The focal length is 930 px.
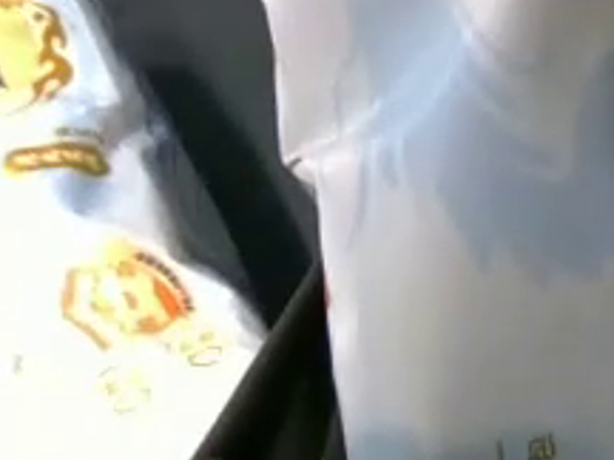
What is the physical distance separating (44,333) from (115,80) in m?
0.07

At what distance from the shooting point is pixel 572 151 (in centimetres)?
7.6

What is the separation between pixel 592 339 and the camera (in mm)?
77

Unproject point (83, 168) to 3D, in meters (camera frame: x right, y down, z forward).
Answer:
(-0.041, -0.012, 0.199)

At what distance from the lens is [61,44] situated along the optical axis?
22.4 cm

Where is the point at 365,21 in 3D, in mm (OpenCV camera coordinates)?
(5, -18, 82)

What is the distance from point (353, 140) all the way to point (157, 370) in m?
0.10

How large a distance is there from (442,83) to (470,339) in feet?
0.07

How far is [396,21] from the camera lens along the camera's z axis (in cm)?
8.1

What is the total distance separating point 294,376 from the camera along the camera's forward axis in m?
0.10

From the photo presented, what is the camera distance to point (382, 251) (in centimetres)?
8.1

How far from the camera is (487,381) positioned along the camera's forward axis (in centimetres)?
7.9

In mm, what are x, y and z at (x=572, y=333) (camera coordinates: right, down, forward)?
(22, 9, 77)

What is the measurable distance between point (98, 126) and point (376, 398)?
0.14 meters

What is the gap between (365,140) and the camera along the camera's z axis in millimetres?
81

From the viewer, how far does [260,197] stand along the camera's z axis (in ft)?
1.07

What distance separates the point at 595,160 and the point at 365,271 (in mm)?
22

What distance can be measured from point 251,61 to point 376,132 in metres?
0.29
